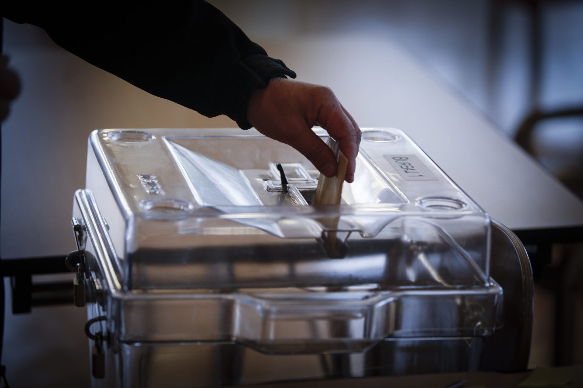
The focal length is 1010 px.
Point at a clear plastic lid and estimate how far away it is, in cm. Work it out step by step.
Pixel: (273, 221)
Endpoints: (87, 186), (489, 232)
Apparent size = sqrt((489 - 87)^2 + (232 - 186)^2) = 405 px
Physical size: about 43.0 cm
Depth = focal length * physical size / apparent size = 1010 * 43.0 / 405 = 107.2 cm
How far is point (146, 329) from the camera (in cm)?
99.7
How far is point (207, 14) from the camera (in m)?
1.220
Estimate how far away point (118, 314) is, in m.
0.995
